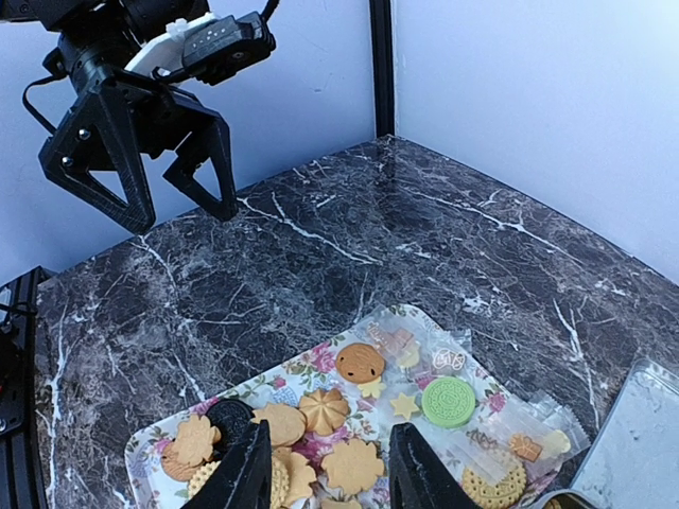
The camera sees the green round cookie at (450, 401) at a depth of 0.263m.
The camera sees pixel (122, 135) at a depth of 0.159m.
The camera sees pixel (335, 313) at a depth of 0.362m.
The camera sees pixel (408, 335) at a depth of 0.316m.
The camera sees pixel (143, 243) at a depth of 0.488m.
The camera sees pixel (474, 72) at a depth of 0.510m.
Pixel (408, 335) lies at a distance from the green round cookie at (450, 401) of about 0.073m.
